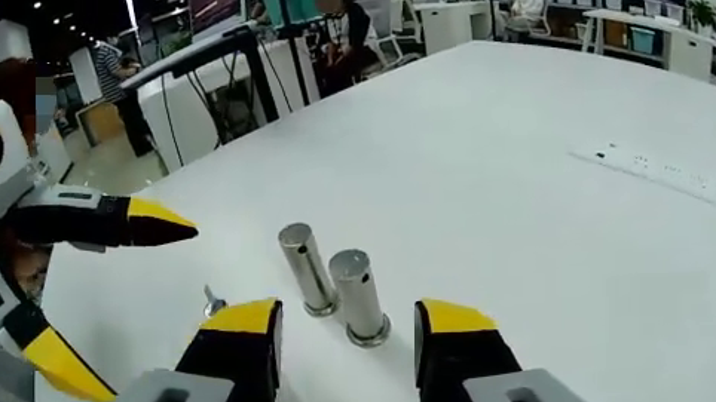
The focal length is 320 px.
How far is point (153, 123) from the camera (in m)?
1.642
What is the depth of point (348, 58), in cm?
220.3
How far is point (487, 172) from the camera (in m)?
0.280
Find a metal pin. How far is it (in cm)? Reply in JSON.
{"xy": [349, 267], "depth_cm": 13.7}
